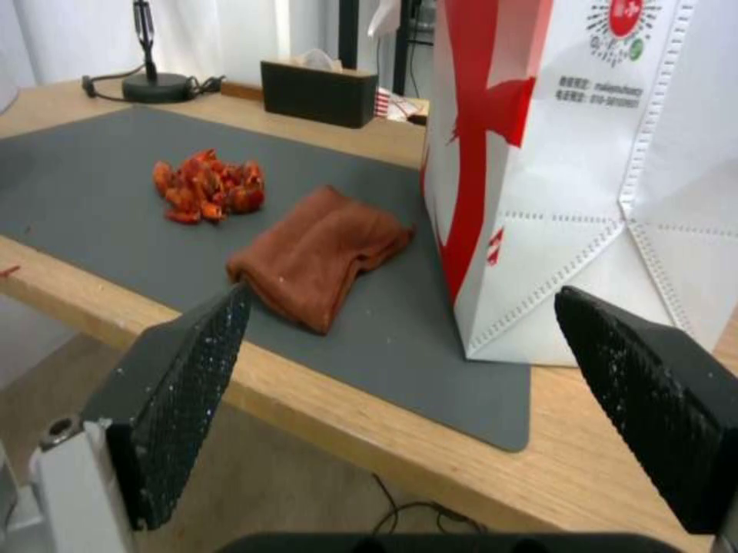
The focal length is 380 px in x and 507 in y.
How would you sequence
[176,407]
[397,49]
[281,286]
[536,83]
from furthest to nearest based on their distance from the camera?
[397,49] > [281,286] > [536,83] > [176,407]

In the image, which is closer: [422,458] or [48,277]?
[422,458]

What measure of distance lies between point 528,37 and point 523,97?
0.025 m

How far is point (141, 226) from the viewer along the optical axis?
0.424 meters

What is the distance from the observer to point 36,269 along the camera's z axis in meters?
0.353

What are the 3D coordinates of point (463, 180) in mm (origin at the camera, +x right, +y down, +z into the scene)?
(75, -63, 311)

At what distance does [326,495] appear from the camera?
1.065m

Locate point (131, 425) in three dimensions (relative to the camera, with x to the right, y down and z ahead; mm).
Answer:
(-43, 19, 66)

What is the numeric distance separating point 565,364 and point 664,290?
0.083m

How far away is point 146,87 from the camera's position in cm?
79.2

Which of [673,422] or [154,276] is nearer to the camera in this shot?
[673,422]

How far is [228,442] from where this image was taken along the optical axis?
1.159m

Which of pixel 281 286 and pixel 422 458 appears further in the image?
pixel 281 286

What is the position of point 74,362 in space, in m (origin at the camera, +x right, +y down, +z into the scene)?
(-1.065, 0.213, 1.316)

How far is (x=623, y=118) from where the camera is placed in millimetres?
239

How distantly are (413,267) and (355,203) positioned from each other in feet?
0.319

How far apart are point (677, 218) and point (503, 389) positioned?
0.153 meters

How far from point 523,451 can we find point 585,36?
197mm

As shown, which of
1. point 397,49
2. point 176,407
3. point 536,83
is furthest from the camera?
point 397,49

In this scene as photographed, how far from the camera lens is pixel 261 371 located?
0.283 m

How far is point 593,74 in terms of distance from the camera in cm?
22.7

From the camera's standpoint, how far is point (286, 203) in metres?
0.493

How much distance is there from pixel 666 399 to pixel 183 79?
38.99 inches
